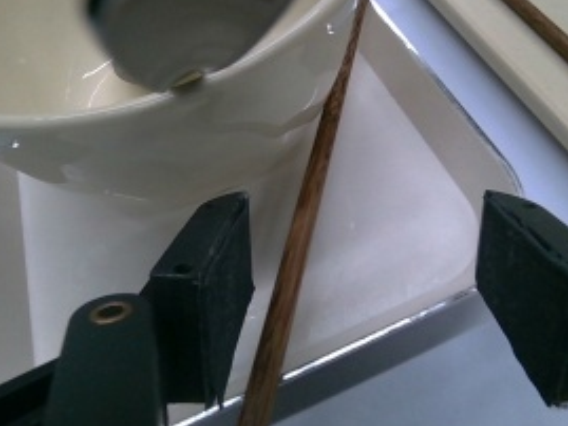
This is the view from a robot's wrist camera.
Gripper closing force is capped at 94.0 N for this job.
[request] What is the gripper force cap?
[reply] 94.0 N
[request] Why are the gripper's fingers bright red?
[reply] They aren't red; the gripper's fingers are black.
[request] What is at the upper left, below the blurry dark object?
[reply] It is a glossy cream-colored bowl.
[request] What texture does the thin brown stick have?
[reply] Streaky wood grain
[request] What's the distance between the point seen at (400, 264) and the bowl seen at (30, 83)? Roughly is fine.
[reply] 128 mm
[request] How far does the camera sit from the point seen at (400, 264)? Roughly is fine.
[reply] 133 mm
